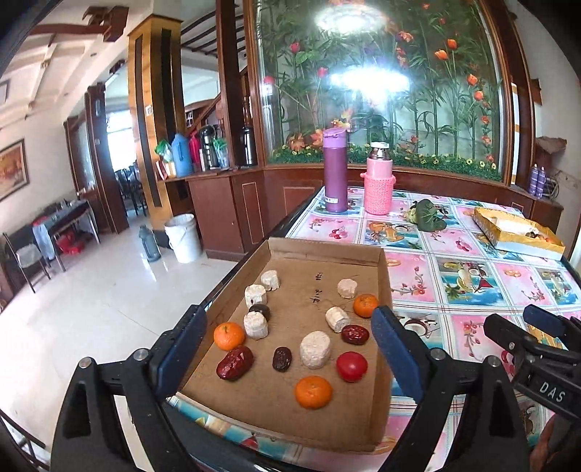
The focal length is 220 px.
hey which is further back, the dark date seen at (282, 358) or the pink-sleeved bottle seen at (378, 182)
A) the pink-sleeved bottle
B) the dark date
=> A
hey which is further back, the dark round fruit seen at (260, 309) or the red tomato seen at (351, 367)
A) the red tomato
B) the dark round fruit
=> B
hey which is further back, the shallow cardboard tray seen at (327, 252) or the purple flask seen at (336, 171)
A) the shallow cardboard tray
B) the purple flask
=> B
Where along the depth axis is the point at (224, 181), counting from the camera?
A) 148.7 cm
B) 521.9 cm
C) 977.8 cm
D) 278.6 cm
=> A
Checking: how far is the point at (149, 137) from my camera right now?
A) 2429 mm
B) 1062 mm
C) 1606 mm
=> C
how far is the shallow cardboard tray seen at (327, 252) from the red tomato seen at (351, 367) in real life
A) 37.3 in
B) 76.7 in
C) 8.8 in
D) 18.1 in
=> C
